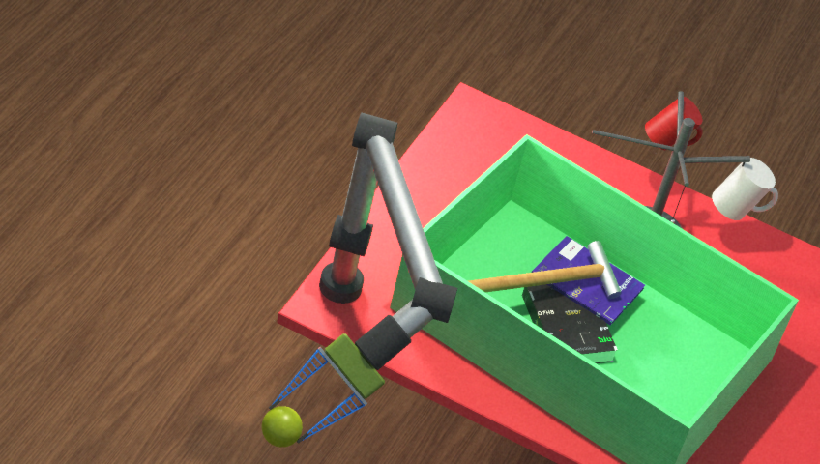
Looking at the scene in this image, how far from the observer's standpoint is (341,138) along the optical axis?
4.97 meters

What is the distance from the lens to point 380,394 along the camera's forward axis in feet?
14.55

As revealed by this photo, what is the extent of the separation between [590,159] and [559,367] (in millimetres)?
683

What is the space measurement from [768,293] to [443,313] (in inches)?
27.77

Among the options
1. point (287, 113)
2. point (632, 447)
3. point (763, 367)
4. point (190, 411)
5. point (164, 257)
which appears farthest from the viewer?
point (287, 113)

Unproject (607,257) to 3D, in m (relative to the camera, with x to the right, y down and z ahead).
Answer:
(0.378, 0.049, 3.889)

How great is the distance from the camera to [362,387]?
10.852ft

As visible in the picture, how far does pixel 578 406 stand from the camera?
3.56 m

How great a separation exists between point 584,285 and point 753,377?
352 mm

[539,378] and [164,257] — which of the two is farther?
[164,257]

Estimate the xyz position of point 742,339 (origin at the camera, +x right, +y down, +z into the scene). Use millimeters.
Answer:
(620, 201, 3793)

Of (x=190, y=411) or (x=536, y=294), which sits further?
(x=190, y=411)

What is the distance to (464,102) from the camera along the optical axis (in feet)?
13.59

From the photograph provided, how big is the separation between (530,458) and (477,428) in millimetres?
133

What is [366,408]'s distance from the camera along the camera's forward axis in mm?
4402

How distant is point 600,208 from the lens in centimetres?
383.0

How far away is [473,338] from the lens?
3627 mm
